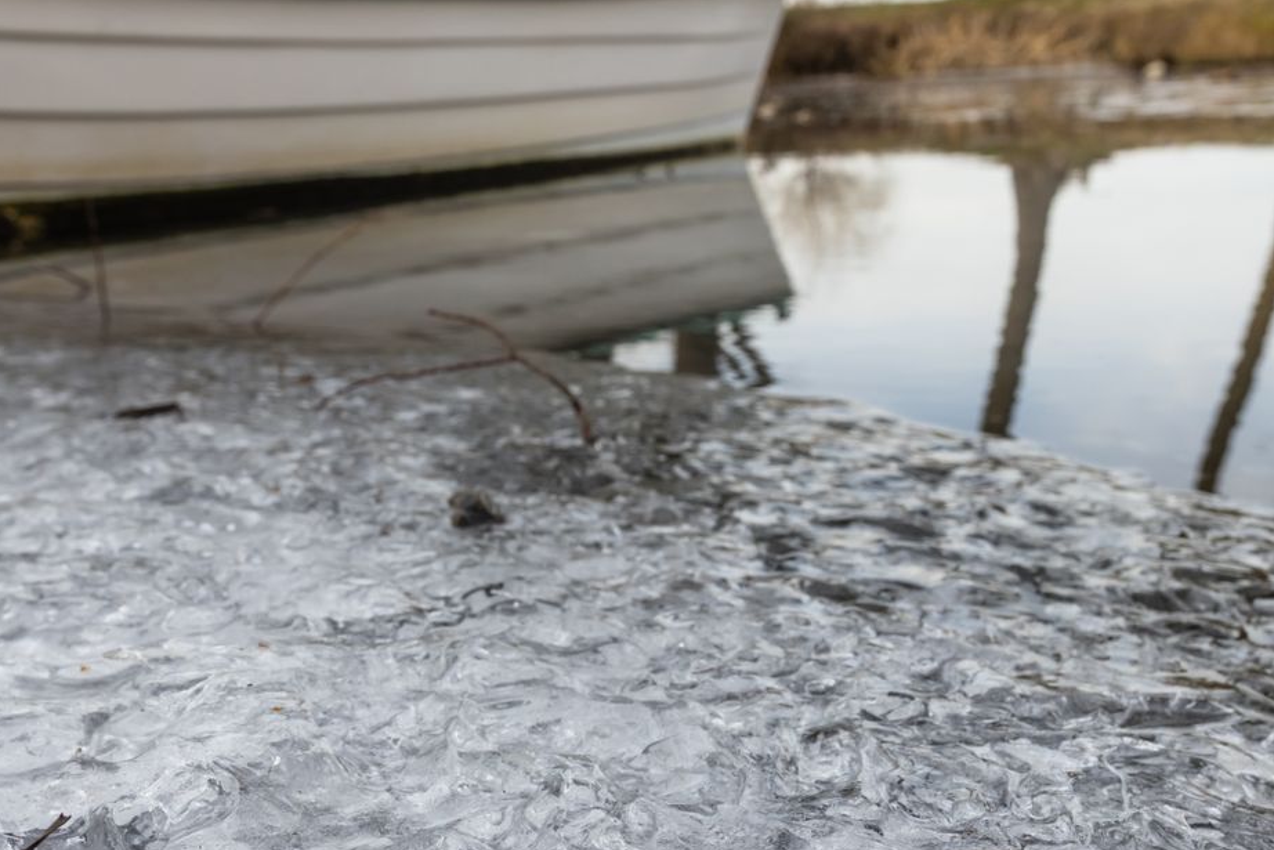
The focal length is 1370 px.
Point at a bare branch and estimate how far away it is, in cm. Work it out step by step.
Location: (478, 365)
Endpoints: (322, 398), (575, 391)
Apparent span = sqrt((575 - 322)**2 + (398 - 391)**2) = 253 px
Physical span ~ 19.0 cm
Depth = focal length * physical span / apparent span = 1370 * 19.0 / 253 = 102.9 cm
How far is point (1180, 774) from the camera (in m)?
0.652
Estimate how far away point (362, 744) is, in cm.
65.2
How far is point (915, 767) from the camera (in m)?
0.654
